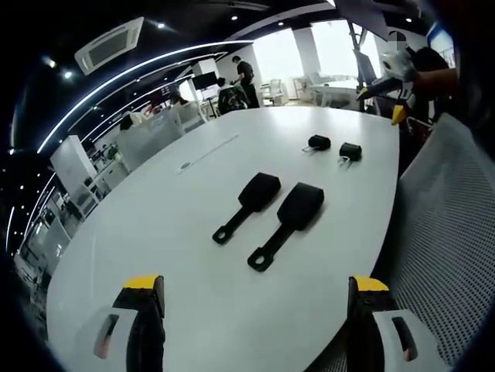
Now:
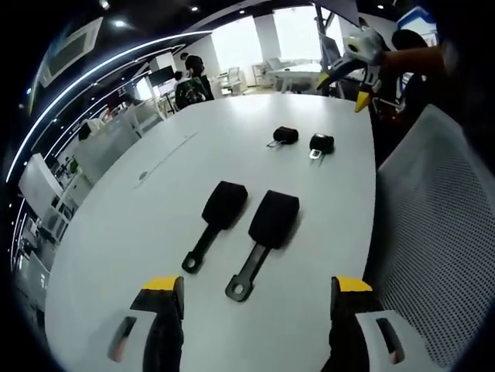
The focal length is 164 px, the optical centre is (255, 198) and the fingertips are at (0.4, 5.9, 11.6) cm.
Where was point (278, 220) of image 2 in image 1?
[303, 205]
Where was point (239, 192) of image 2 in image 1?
[273, 183]
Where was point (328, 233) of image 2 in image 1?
[347, 223]
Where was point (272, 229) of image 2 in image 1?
[298, 213]
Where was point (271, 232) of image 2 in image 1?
[296, 217]
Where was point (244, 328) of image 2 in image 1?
[259, 297]
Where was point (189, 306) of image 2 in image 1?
[213, 272]
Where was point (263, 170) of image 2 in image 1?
[296, 169]
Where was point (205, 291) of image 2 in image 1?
[229, 259]
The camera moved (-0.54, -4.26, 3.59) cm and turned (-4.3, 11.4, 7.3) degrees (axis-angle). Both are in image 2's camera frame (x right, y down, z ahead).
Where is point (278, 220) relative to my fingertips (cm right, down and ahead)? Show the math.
Same point in image 1: (303, 205)
Lens distortion: small
Corrected for the turn = (303, 205) rotated by (4.3, -11.4, -7.3) degrees = (269, 189)
Parallax in y = 189 - 220 = -31 px
Pixels from centre = 189 - 198 = -9 px
Depth = (focal length * move down - pixels from centre * move ahead) / parallax = (164 * (-4.26) - (-9) * 3.59) / (-31) = (-698.64 - (-32.31)) / (-31) = -666.33 / (-31) = 21.5 cm
Right of the camera = (x - centre x) * depth / focal length = (278 - 255) * 21.5 / 164 = 3.0 cm
Down from the camera = (y - centre y) * depth / focal length = (220 - 198) * 21.5 / 164 = 2.9 cm
Offset = (right, down, depth) - fingertips = (3.0, 2.9, 21.5) - (0.4, 5.9, 11.6) = (2.6, -3.0, 9.9) cm
Between the fingers? no
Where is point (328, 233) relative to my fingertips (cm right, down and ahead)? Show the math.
Same point in image 1: (347, 223)
Lens distortion: noticeable, but triangulation still works here
Corrected for the turn = (347, 223) rotated by (4.3, -11.4, -7.3) degrees = (309, 200)
Parallax in y = 200 - 233 = -33 px
Pixels from centre = 200 - 198 = 2 px
Depth = (focal length * move down - pixels from centre * move ahead) / parallax = (164 * (-4.26) - 2 * 3.59) / (-33) = (-698.64 - 7.18) / (-33) = -705.82 / (-33) = 21.4 cm
Right of the camera: about 10.4 cm
Down from the camera: about 5.0 cm
Offset = (right, down, depth) - fingertips = (10.4, 5.0, 21.4) - (0.4, 5.9, 11.6) = (10.0, -0.9, 9.8) cm
Between the fingers? no
